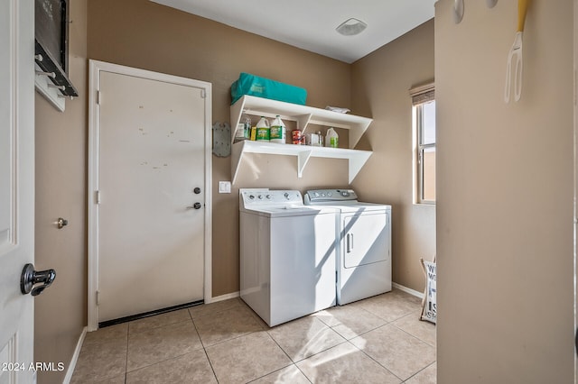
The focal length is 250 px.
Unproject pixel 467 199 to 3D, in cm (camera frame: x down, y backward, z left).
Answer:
(3, -84, -60)

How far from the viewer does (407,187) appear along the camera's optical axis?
2625mm

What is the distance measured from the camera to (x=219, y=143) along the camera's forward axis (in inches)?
96.7

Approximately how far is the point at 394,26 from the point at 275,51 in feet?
4.06

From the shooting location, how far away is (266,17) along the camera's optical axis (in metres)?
2.40

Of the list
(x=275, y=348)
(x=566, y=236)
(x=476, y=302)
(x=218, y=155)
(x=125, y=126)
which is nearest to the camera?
(x=566, y=236)

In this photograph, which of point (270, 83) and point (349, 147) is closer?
point (270, 83)

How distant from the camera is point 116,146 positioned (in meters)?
2.04

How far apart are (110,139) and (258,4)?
5.63 ft

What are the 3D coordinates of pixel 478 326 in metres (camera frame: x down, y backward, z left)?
(0.44, -0.81, -0.61)

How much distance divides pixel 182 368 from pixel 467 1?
2256mm

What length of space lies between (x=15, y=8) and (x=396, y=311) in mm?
2771

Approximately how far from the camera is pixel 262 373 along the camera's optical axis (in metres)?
1.51

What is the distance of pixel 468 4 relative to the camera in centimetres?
84

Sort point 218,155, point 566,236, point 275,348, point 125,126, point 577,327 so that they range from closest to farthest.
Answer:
1. point 577,327
2. point 566,236
3. point 275,348
4. point 125,126
5. point 218,155

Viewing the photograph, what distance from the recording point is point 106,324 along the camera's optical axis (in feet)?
6.60

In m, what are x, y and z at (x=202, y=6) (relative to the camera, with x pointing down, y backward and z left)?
(-1.67, -2.26, 0.78)

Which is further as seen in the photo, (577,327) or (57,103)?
(57,103)

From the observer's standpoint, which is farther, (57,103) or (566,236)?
(57,103)

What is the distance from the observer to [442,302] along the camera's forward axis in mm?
927

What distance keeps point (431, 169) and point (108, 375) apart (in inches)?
118

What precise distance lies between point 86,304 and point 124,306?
10.1 inches

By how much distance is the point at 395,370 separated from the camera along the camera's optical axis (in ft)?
5.03
